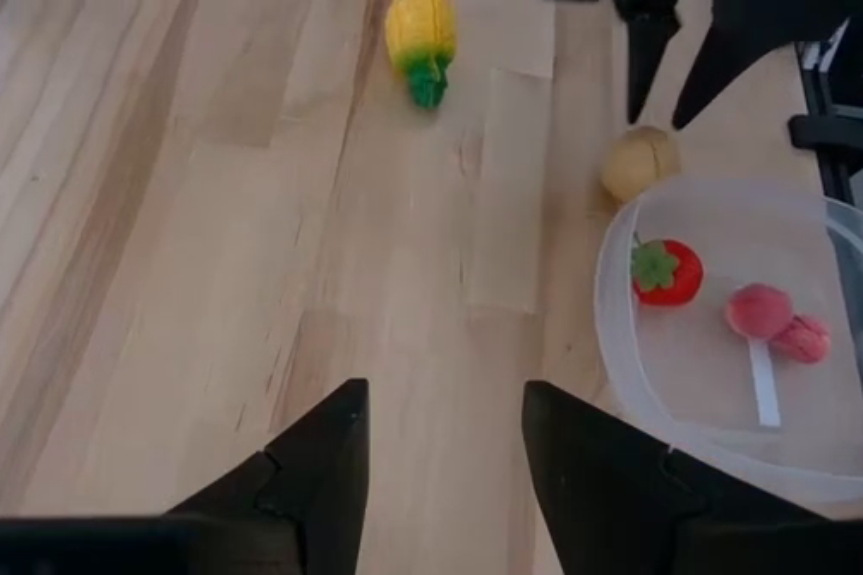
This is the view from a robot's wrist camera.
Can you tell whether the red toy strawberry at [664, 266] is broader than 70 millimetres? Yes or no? No.
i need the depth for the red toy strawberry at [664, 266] 31.3 centimetres.
